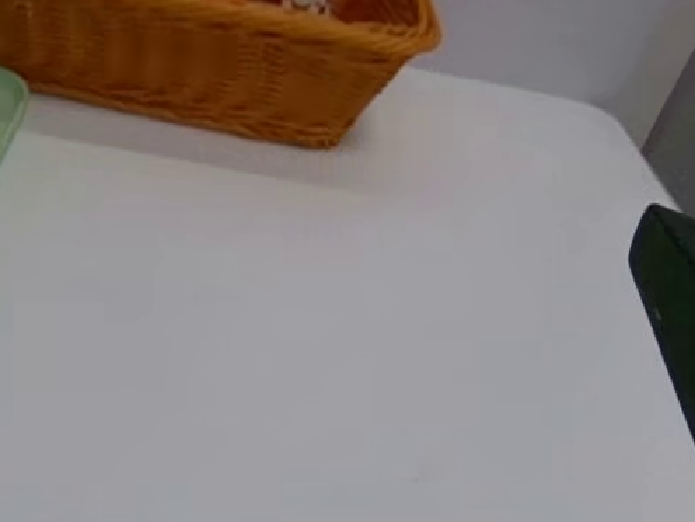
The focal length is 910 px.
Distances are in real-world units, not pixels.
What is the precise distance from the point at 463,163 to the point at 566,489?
0.258 metres

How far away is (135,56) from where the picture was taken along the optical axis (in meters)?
0.486

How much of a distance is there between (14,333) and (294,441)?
11.8 centimetres

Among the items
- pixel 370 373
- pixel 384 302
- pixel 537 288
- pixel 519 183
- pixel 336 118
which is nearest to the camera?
pixel 370 373

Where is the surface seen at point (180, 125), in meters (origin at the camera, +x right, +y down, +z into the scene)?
(-0.098, -0.078, 0.519)

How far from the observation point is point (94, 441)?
0.314 m

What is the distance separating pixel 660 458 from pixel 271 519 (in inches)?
6.93

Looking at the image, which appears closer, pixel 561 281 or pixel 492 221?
pixel 561 281

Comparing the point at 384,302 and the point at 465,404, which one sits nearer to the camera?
the point at 465,404

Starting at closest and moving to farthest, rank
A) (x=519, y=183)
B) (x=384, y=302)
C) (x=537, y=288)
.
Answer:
(x=384, y=302) → (x=537, y=288) → (x=519, y=183)

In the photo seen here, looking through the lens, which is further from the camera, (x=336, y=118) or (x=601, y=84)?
(x=601, y=84)

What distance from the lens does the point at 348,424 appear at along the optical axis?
35.9 cm

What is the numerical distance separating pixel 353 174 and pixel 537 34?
24.0cm

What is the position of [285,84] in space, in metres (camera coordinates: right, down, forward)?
(-0.036, -0.096, 0.498)

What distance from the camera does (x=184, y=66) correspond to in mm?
490

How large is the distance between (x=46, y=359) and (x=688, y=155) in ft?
1.931

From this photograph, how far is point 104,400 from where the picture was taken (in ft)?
1.084

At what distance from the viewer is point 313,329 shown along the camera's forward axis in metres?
0.402

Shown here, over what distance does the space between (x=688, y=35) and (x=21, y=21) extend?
0.479m

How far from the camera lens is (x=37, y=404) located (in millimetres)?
319

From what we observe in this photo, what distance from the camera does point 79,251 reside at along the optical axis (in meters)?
0.400

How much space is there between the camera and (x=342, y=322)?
1.351 ft

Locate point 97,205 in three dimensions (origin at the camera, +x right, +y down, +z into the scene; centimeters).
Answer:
(-12.3, -2.7, 43.3)
